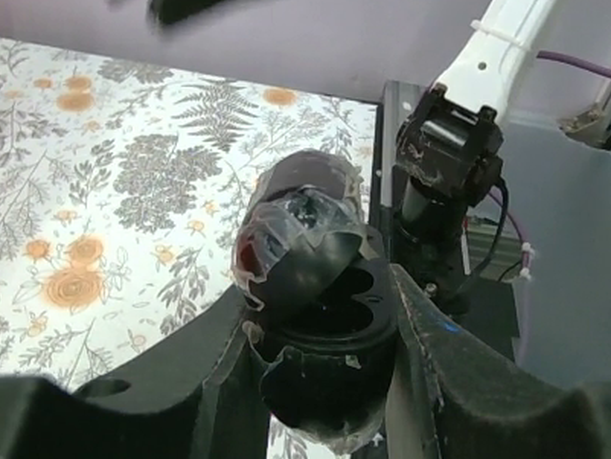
How far is the surface at 276,444 to the surface at 534,224, in inches? Number only.
Answer: 23.8
Could you estimate how far the surface at 293,22 is from the camera, in inches? Number only.
Answer: 29.7
Which is at a greater distance from the camera, the surface at 143,256 or the surface at 534,224?
Answer: surface at 534,224
